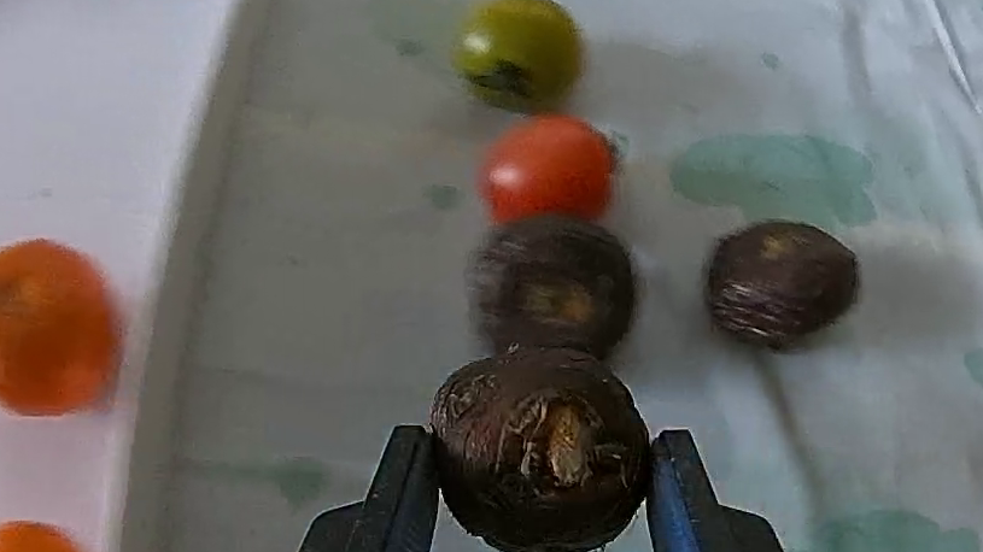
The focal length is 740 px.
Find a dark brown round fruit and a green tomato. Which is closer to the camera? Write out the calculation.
Dark brown round fruit: at (544, 442), depth ≈ 11.0 cm
Green tomato: at (518, 51), depth ≈ 19.5 cm
Depths: 11.0 < 19.5
Closer: dark brown round fruit
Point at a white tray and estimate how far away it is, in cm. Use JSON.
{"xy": [15, 68], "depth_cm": 20.9}
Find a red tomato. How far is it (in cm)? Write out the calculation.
Location: (550, 165)
Edge pixels: (481, 170), (614, 165)
Size in the image = √((614 − 481)² + (170 − 165)²) = 133 px
Real size ≈ 3.3 cm
Distance = focal length × real size ÷ size in the image = 740 × 3.3 ÷ 133 = 18.4 cm
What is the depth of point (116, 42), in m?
0.218
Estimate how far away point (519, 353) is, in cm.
12.3
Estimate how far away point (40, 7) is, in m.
0.224
